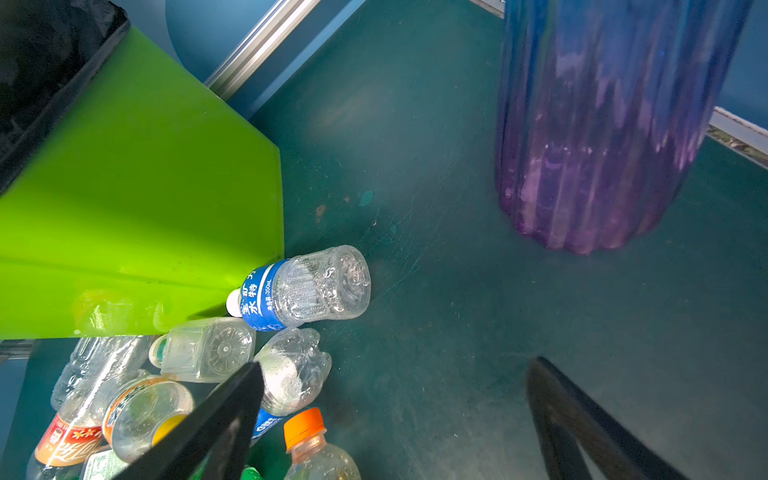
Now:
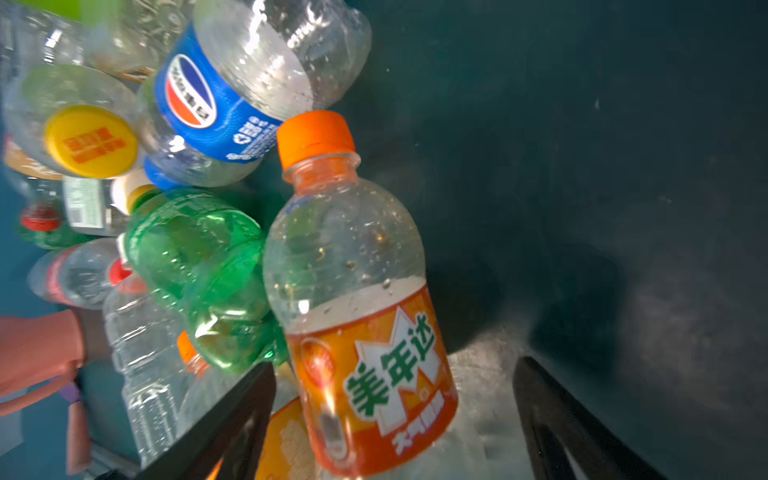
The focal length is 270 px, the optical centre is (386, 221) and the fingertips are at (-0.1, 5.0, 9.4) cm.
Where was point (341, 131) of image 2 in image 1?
[318, 418]
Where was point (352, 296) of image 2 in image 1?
out of view
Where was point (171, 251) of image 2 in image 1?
out of view
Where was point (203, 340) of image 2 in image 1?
out of view
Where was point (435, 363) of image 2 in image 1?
out of view
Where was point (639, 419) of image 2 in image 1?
out of view
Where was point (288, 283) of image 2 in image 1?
out of view
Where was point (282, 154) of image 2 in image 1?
[286, 440]
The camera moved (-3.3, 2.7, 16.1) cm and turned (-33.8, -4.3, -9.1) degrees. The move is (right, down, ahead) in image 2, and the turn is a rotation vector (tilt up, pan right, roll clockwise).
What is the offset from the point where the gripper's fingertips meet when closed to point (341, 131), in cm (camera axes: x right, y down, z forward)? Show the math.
Match in image 1: (318, 418)
Lens distortion: small, but non-square pixels can throw off triangulation
Depth ≈ 10.4 cm
Right of the camera ≈ -1.7 cm
Down from the camera ≈ -3.2 cm
From the fingertips = (right, down, depth) - fingertips = (-1.7, -3.2, 10.4) - (-0.1, 5.0, 9.4) = (-1.6, -8.2, 1.0) cm
Between the fingers? no
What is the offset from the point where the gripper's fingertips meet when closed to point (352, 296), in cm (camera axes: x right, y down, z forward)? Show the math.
Match in image 1: out of view, so can't triangulate
Depth ≈ 8.2 cm
Right of the camera ≈ -1.0 cm
Down from the camera ≈ 2.1 cm
From the fingertips = (right, down, depth) - fingertips = (-1.0, 2.1, 8.2) - (-0.1, 5.0, 9.4) = (-0.9, -2.9, -1.2) cm
Between the fingers? no
